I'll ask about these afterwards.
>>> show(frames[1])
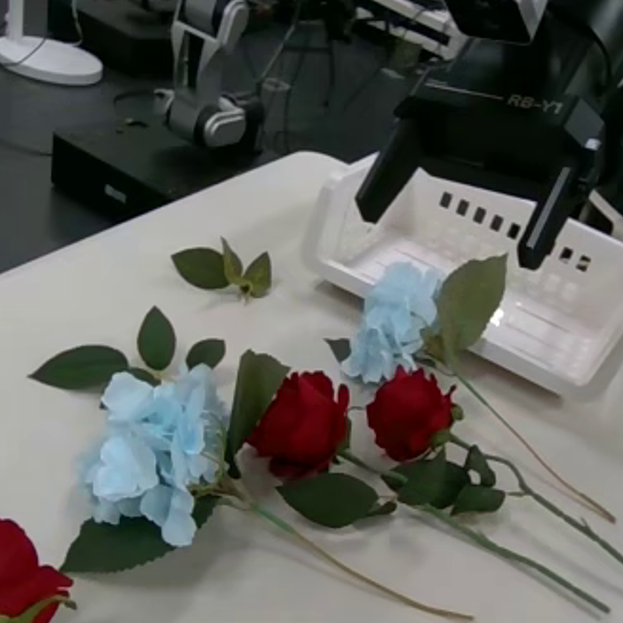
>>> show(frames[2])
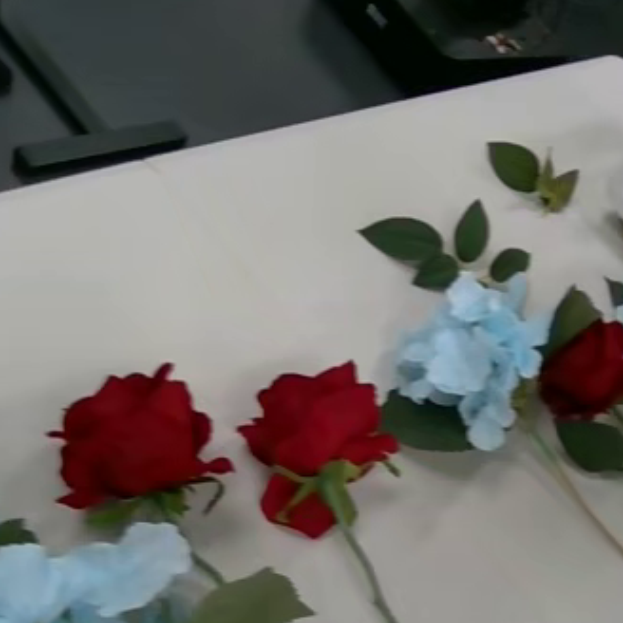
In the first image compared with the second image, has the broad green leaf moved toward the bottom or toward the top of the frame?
Toward the bottom.
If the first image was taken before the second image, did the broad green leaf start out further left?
Yes.
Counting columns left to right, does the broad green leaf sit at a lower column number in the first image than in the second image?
Yes.
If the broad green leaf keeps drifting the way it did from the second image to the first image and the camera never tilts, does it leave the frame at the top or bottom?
Bottom.
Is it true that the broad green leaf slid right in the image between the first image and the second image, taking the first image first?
Yes.
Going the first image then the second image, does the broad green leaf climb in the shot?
Yes.
